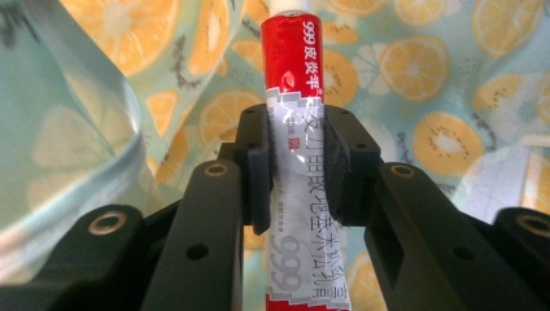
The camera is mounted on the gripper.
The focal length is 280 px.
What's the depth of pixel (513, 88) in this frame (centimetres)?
18.0 cm
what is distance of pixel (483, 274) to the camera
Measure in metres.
0.048 m
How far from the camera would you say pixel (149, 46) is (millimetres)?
195 mm
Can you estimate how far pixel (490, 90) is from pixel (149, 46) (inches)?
9.1 in
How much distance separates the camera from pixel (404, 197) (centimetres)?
6.6 cm
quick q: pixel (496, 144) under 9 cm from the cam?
nope
